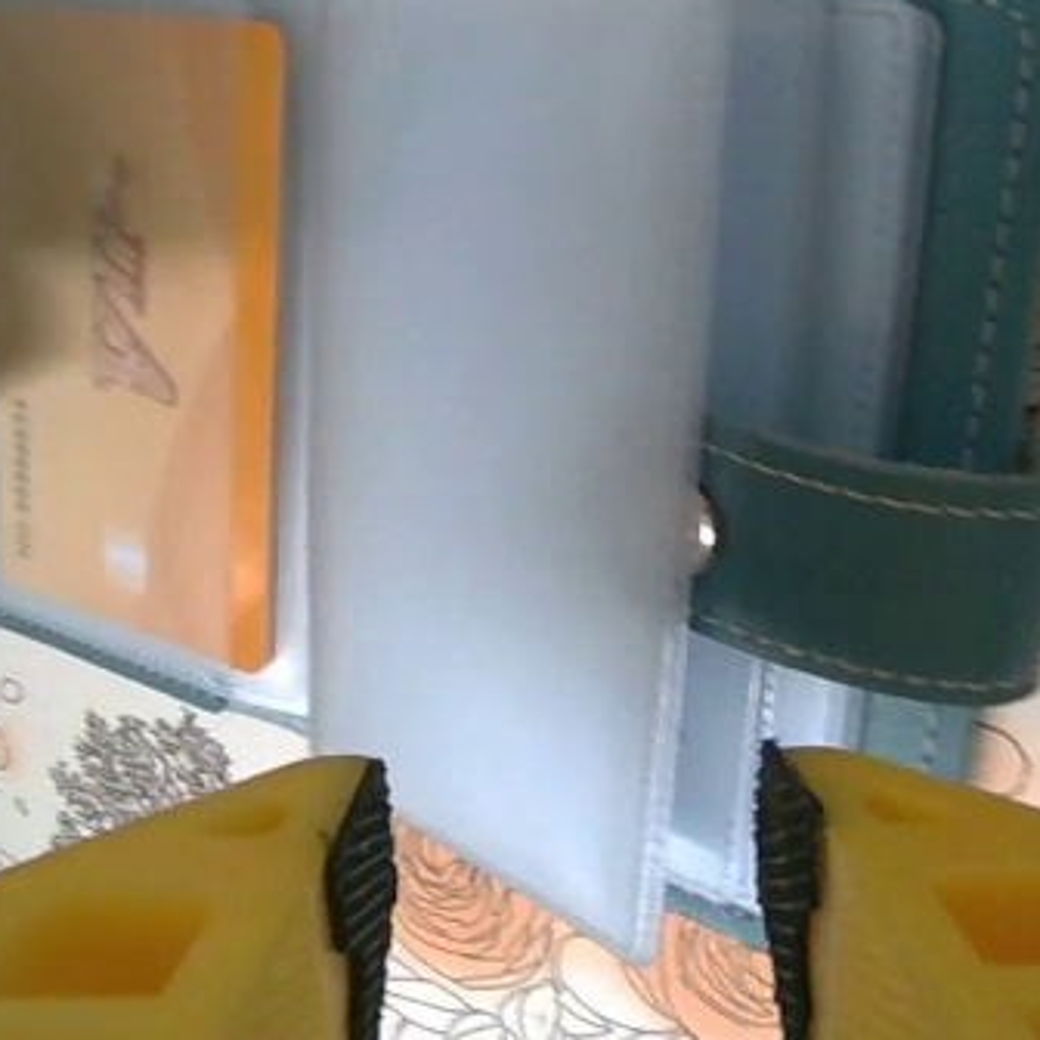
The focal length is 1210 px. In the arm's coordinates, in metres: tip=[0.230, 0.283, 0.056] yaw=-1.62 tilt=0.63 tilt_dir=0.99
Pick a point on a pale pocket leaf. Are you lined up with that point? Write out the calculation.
Pale pocket leaf: pixel (502, 379)
Spot straight below the gripper: (707, 696)
Gap right in the picture ~ -0.021 m
Gap up in the picture ~ 0.029 m
Picture right, in the arm's axes = (cos(yaw), sin(yaw)) = (cos(-1.62), sin(-1.62)) = (-0.049, -0.999)
Picture up, in the arm's axes = (-sin(yaw), cos(yaw)) = (0.999, -0.049)
Move = gap right * picture right + gap up * picture up = -0.021 * (-0.049, -0.999) + 0.029 * (0.999, -0.049) = (0.030, 0.020) m
New position = tip + move = (0.230, 0.283) + (0.030, 0.020) = (0.260, 0.303) m
Length of the move = sqrt(0.030**2 + 0.020**2) = 0.036 m
Lined up (within 0.02 m)? 0.036 >= 0.02, so no
